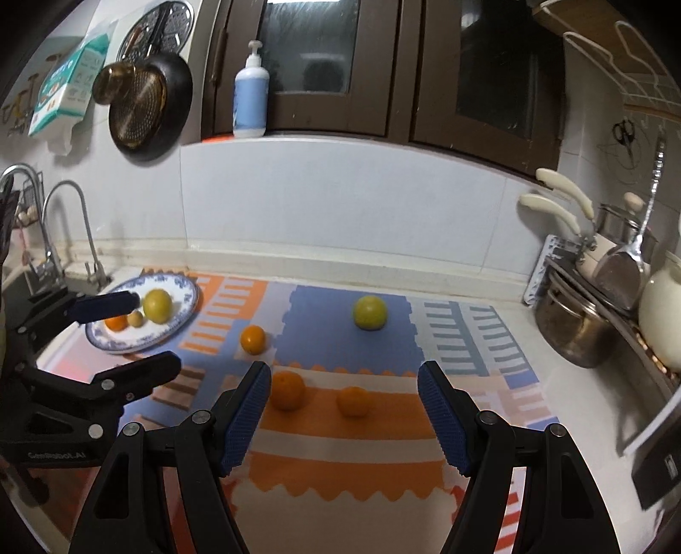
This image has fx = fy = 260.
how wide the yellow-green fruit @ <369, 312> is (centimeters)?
Probably around 4.9 centimeters.
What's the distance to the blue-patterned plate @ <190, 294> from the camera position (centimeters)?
It's roughly 37.4 centimeters from the lens.
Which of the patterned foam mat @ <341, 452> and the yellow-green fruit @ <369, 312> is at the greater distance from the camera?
The yellow-green fruit is farther.
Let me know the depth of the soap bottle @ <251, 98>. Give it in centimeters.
The depth is 32.0 centimeters.
